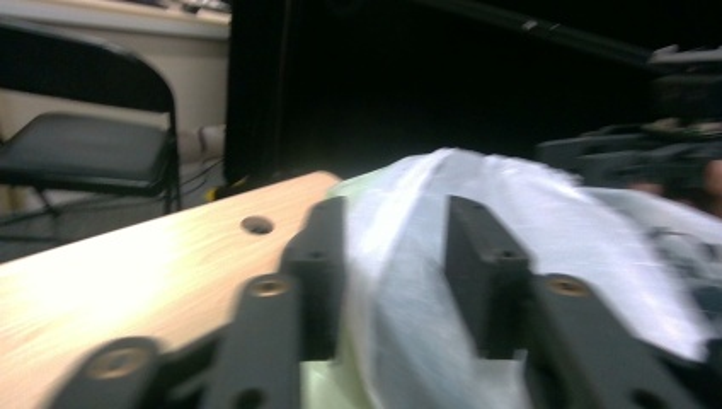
Input: Looking at this photo, what's the depth of the spot at pixel column 33, row 63? (Unit: centimeters) Answer in JSON.
Output: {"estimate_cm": 79.8}
Input: Between the spot at pixel column 498, row 118 and the spot at pixel column 477, row 339, which is at greater depth? Answer in JSON.
Output: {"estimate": "spot at pixel column 498, row 118"}
Input: Going by depth from the camera, is the spot at pixel column 82, row 126 the nearer one relative to the spot at pixel column 687, row 167? Answer in JSON.
Output: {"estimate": false}
Input: For the log: distance between the spot at pixel column 477, row 339 and the spot at pixel column 82, row 126? (Unit: centimeters) Answer in JSON.
Output: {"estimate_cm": 140.2}
